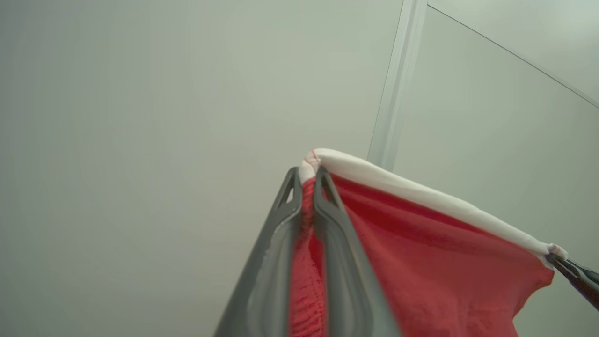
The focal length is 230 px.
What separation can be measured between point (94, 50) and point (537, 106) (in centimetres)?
101.5

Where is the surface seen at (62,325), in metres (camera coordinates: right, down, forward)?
(-0.332, 0.231, 0.294)

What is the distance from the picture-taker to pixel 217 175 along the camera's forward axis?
0.377 meters

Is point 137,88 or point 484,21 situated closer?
point 137,88

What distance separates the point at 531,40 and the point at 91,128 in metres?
1.008

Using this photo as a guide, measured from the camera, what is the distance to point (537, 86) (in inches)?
23.96

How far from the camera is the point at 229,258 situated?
1.244 feet

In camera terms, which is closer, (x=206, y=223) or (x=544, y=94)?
(x=206, y=223)

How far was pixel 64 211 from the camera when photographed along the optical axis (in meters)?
0.301

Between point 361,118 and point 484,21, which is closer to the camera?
point 361,118

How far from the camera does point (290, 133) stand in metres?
0.424

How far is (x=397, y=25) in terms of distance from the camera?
1.576ft

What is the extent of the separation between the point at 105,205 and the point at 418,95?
0.605 m

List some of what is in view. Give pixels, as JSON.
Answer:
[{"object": "red garment", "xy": [421, 252]}, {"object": "white band", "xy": [421, 194]}]

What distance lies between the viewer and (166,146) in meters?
0.351

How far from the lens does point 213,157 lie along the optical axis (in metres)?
0.376

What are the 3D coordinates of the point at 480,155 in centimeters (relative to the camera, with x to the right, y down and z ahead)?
(45.3, -1.5, 56.1)

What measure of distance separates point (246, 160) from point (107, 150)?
0.657 ft
